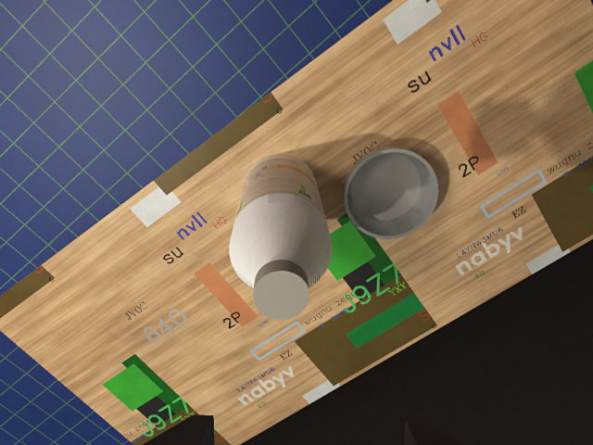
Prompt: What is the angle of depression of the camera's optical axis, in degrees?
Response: Roughly 68 deg

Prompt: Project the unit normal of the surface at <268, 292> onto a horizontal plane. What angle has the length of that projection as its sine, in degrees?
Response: Roughly 0 deg

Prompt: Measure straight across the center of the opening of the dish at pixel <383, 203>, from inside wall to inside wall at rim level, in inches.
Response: Roughly 2.9 inches

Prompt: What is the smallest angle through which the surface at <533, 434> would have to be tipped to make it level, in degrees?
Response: Roughly 90 deg

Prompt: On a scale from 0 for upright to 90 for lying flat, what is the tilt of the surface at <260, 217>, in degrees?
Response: Roughly 29 deg

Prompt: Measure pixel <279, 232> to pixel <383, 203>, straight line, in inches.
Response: Roughly 6.9 inches

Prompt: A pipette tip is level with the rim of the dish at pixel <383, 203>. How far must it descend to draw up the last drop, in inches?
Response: Roughly 0.9 inches

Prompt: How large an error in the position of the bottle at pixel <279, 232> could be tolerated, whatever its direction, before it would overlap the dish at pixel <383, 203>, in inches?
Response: Roughly 0.8 inches

